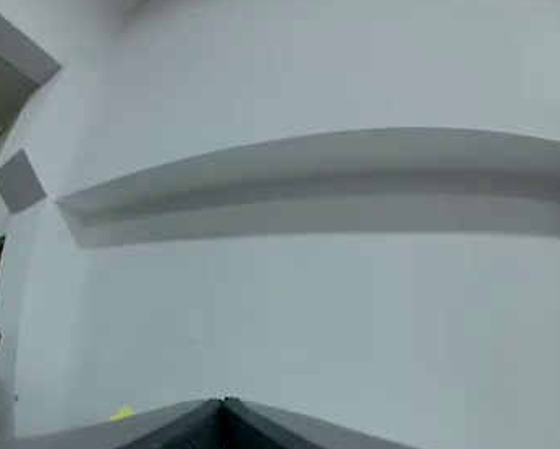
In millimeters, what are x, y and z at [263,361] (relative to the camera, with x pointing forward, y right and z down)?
(510, -30, 309)

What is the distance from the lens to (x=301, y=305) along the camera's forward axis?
1.791 ft

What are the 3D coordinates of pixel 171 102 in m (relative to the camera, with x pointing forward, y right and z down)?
(0.704, -0.315, -0.388)

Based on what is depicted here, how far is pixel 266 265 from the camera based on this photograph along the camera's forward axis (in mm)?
601

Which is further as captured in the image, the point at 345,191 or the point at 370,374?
the point at 345,191

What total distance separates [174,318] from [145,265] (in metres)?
0.208

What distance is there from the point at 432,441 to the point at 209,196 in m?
0.831

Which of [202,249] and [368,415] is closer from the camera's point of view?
[368,415]

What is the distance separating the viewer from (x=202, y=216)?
27.63 inches

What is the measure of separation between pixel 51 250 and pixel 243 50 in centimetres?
95.3

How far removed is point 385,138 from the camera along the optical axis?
20.68 inches

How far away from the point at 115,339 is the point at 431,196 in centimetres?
97.3

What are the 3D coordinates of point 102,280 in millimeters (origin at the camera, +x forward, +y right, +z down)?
(709, -615, 175)

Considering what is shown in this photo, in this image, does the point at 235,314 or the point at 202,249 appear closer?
the point at 235,314

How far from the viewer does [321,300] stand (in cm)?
54.2

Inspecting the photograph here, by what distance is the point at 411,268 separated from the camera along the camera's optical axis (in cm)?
52.9

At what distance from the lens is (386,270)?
53.9cm

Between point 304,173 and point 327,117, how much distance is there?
0.160 m

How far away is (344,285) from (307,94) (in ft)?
1.451

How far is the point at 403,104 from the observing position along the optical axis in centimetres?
51.2

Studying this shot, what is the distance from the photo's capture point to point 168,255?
67.8 cm
